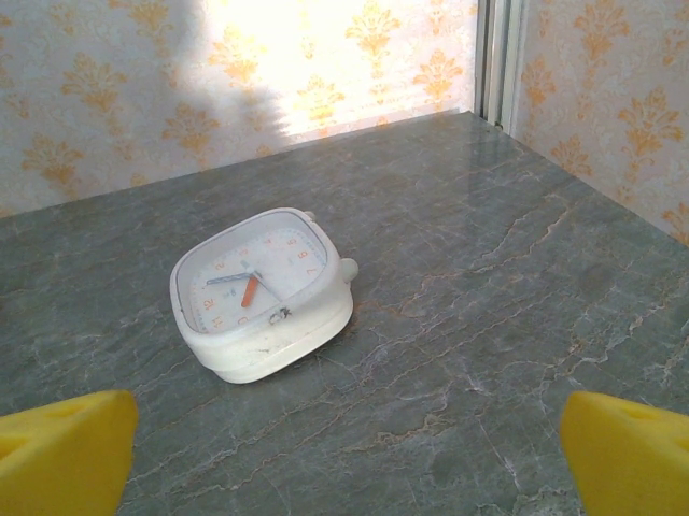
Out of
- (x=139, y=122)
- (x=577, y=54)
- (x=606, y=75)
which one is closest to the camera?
(x=606, y=75)

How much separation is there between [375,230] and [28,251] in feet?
0.985

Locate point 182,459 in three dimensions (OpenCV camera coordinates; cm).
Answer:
(-7.6, 9.4, 19.2)

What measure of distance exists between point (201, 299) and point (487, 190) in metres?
0.238

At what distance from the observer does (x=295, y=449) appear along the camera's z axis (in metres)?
0.189

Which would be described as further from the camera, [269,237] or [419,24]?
[419,24]

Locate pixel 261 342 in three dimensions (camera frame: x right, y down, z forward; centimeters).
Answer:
(-4.2, 4.2, 20.2)

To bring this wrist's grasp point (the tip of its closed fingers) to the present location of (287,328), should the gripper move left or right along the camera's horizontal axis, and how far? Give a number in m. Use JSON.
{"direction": "left", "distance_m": 0.030}

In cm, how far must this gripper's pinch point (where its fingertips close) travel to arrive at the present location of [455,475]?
10.6

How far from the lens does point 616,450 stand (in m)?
0.076

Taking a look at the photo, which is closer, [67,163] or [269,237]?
[269,237]

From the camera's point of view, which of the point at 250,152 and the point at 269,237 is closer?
the point at 269,237

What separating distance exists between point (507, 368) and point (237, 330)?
0.134m

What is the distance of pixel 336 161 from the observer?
42.3 centimetres

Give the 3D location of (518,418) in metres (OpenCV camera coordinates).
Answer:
(0.076, 0.074, 0.188)

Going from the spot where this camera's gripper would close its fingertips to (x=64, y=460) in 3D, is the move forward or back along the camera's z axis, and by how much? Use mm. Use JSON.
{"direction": "back", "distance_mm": 22}

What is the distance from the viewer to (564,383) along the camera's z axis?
0.199 metres

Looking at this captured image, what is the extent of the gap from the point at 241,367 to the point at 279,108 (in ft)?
1.085

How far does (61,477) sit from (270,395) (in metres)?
0.147

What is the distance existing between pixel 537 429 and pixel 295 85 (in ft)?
1.303

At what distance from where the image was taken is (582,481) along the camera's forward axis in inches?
3.40

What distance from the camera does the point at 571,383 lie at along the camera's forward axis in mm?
198

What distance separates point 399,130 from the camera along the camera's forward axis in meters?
0.467

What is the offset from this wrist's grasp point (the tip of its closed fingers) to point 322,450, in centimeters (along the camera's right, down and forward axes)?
(-1.2, 5.3, 9.4)

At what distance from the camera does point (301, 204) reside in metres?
0.364

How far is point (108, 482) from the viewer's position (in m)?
0.084

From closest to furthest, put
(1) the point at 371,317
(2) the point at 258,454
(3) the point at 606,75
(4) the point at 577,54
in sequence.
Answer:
(2) the point at 258,454, (1) the point at 371,317, (3) the point at 606,75, (4) the point at 577,54
